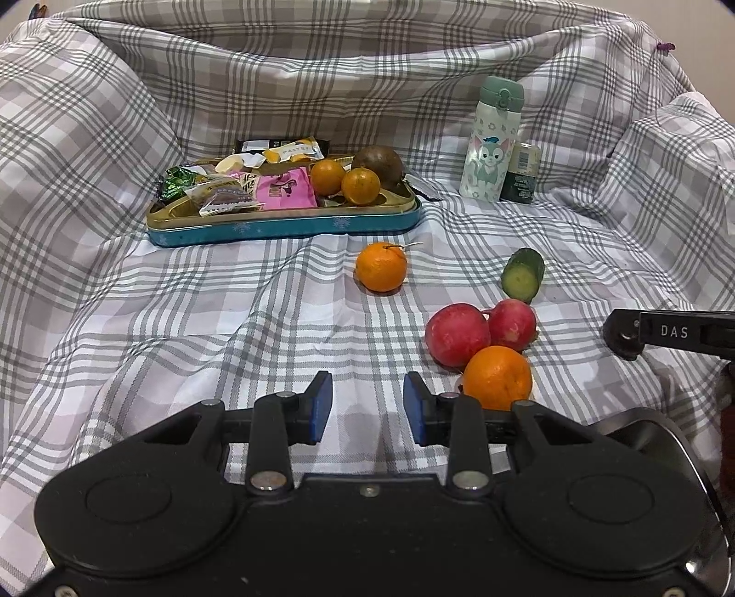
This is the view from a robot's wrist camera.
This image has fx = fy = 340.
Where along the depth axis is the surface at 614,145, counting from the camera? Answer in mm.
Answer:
It's about 422 mm away.
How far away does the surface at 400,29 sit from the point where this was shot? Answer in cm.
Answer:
Looks like 37.8 cm.
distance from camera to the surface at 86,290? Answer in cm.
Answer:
Its depth is about 24.6 cm.
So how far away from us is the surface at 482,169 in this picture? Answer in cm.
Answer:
The depth is 43.8 cm.
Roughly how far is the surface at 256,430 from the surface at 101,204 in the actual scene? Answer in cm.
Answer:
Roughly 34.9 cm in a straight line.
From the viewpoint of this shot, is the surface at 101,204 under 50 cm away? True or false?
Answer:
true
